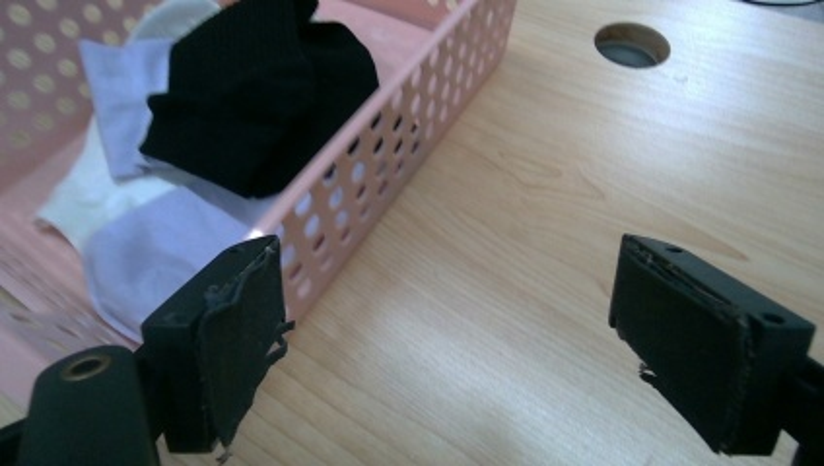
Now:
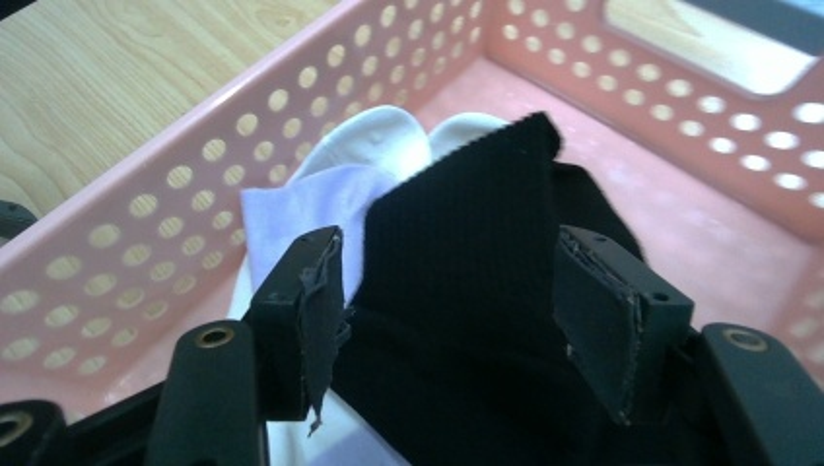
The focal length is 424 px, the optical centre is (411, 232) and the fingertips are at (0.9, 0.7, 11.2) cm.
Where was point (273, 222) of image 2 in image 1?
[110, 78]
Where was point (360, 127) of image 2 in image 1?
[176, 10]
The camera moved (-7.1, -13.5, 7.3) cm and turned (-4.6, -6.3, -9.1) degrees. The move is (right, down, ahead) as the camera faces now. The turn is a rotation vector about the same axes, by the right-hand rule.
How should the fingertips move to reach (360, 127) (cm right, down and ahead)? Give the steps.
Same point in image 1: (176, 10)
Lens distortion: small
With the camera's turn undone = (176, 10) rotated by (4.6, 6.3, 9.1) degrees = (264, -54)
Disparity in y = -54 - 127 = -181 px
Pixels from centre = -54 - 232 = -286 px
Depth = (focal length · move down - pixels from centre · move ahead) / disparity = (424 · (-13.5) - (-286) · 7.3) / (-181) = (-5724 - (-2087.8)) / (-181) = -3636.2 / (-181) = 20.1 cm
Right of the camera = (x - centre x) · depth / focal length = (360 - 411) · 20.1 / 424 = -2.4 cm
Down from the camera = (y - centre y) · depth / focal length = (127 - 232) · 20.1 / 424 = -5.0 cm
From the fingertips = (right, down, depth) - fingertips = (-2.4, -5.0, 20.1) - (0.9, 0.7, 11.2) = (-3.3, -5.7, 8.9) cm
Is that point where the fingertips would close? no
